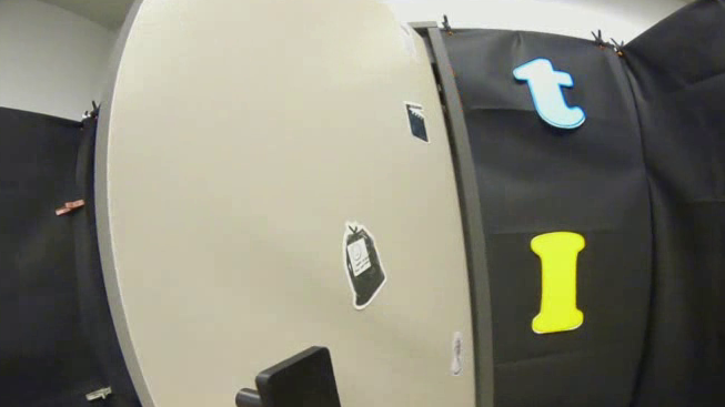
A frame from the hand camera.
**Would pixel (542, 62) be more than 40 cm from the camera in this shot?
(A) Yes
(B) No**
A

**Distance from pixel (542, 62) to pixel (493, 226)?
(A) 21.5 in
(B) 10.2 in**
A

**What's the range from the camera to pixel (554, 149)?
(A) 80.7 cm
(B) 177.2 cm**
A

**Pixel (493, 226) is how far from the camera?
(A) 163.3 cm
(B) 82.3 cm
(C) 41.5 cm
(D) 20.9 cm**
B

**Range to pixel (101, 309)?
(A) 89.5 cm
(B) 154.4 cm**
A

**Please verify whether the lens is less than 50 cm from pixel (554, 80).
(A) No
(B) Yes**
A

